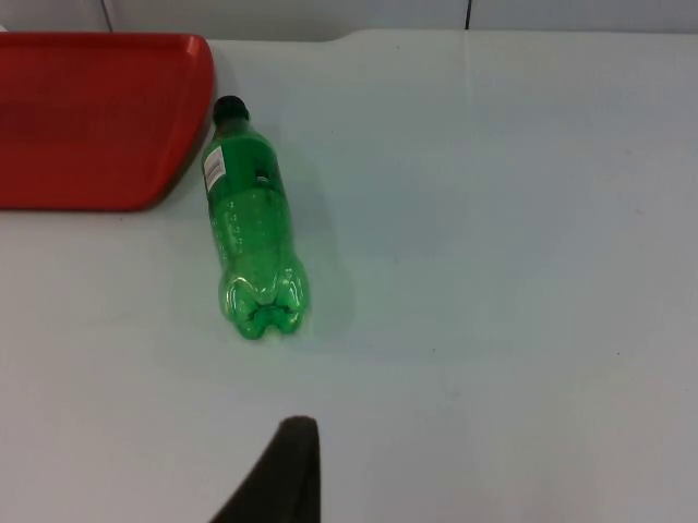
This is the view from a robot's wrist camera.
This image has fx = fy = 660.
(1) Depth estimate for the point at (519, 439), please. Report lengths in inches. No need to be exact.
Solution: 17
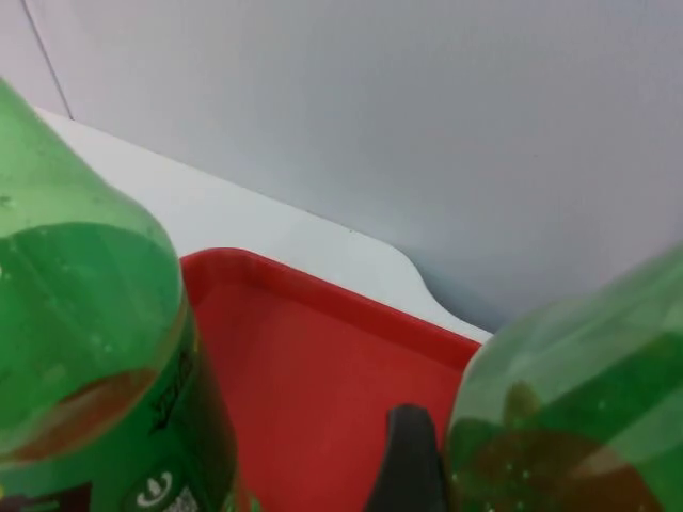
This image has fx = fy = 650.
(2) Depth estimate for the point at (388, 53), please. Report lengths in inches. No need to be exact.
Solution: 11
